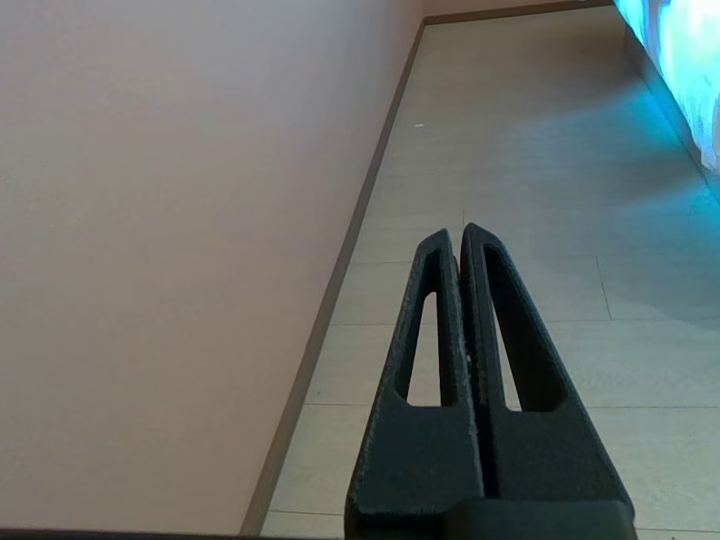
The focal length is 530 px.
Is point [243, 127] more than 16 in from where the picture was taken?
Yes
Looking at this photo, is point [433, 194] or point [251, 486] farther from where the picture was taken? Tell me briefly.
Point [433, 194], by depth.
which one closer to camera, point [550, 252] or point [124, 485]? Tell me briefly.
That would be point [124, 485].
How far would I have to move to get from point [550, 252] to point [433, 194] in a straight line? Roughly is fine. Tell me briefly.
Estimated: 16 in.
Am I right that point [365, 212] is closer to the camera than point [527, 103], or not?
Yes
